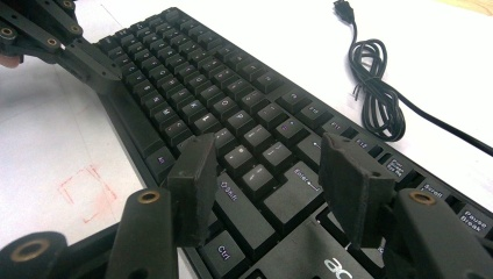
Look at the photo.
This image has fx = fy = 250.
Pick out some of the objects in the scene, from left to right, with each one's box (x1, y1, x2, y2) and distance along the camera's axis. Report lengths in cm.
- black computer keyboard: [98, 8, 493, 279], 13.1 cm
- coiled black USB cable: [334, 0, 493, 156], 18.0 cm

